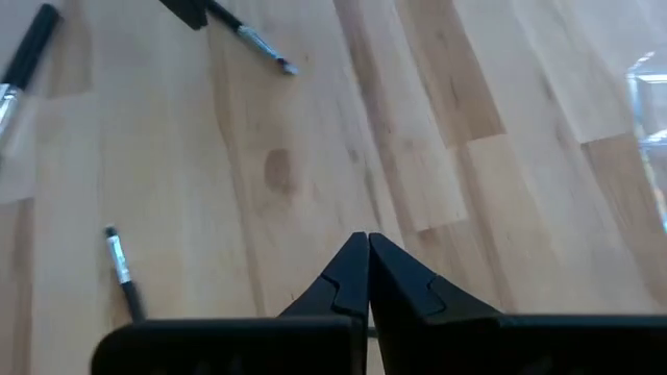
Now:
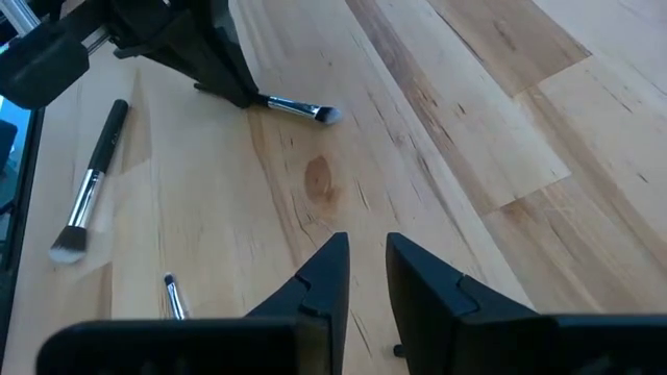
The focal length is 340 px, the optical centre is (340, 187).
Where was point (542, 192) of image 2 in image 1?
[447, 227]
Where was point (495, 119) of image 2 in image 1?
[431, 161]
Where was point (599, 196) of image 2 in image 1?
[481, 239]
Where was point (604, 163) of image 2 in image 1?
[490, 216]
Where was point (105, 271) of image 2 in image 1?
[24, 208]
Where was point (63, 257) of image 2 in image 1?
out of view
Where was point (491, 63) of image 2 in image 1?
[439, 112]
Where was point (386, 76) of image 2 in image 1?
[355, 91]
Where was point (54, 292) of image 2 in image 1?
out of view
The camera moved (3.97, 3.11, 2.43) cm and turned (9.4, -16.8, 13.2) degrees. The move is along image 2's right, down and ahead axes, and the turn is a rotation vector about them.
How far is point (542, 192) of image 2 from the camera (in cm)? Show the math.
In image 1: (447, 227)
Lens distortion: small
Corrected for the turn = (447, 227) rotated by (-9.4, 16.8, -13.2) degrees = (592, 252)
Shift in y = 252 − 192 = 60 px
Pixels from centre = 252 − 187 = 65 px
Depth = (focal length × move down − pixels from centre × move ahead) / shift = (340 × 3.11 − 65 × 2.43) / 60 = (1057.4 − 157.95) / 60 = 899.45 / 60 = 15.0 cm
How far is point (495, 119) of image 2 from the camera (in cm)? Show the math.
In image 1: (431, 161)
Lens distortion: small
Corrected for the turn = (431, 161) rotated by (-9.4, 16.8, -13.2) degrees = (546, 182)
Shift in y = 182 − 119 = 63 px
Pixels from centre = 182 − 187 = -5 px
Depth = (focal length × move down − pixels from centre × move ahead) / shift = (340 × 3.11 − (-5) × 2.43) / 63 = (1057.4 − (-12.15)) / 63 = 1069.55 / 63 = 17.0 cm
